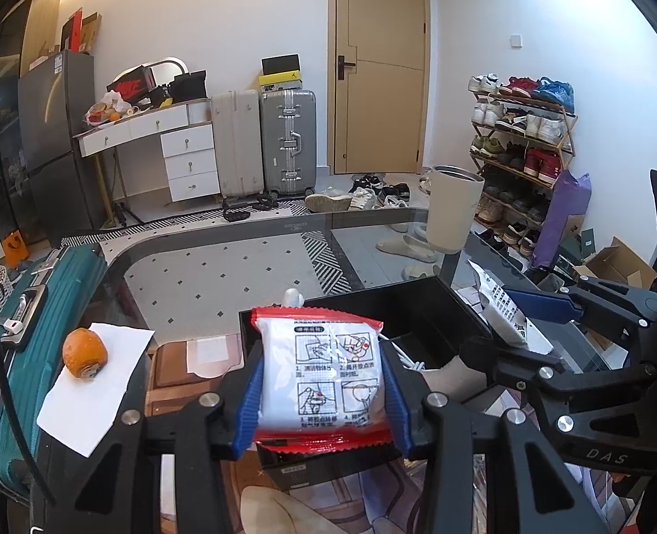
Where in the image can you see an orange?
(85, 352)

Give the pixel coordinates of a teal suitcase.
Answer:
(22, 319)

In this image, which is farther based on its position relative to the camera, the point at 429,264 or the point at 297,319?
the point at 429,264

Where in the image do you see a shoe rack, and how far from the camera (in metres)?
(519, 148), 1.217 metres

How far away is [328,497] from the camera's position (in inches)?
5.57

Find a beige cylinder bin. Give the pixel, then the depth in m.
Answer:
(454,211), 0.377 m

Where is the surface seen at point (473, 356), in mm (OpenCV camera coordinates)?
(73, 44, 120)

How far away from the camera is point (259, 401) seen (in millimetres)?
90

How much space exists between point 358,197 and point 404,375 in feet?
5.018

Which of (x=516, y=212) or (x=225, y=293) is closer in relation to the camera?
(x=225, y=293)

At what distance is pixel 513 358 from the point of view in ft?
0.330

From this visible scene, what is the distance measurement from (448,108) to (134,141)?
8.531 feet

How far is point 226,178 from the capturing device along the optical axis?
5.371 feet

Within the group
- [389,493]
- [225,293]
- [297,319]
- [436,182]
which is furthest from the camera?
[436,182]

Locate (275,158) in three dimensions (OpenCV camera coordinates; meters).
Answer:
(-0.336, -0.693, 1.640)

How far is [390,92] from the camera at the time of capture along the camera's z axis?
199.4 cm

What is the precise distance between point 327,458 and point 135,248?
1.661 feet

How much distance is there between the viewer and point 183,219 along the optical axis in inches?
61.89

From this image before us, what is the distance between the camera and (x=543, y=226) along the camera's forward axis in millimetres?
1074

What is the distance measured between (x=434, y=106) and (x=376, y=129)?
642 mm

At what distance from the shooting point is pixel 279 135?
1.558m

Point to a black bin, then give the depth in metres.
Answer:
[421,305], 0.249 metres
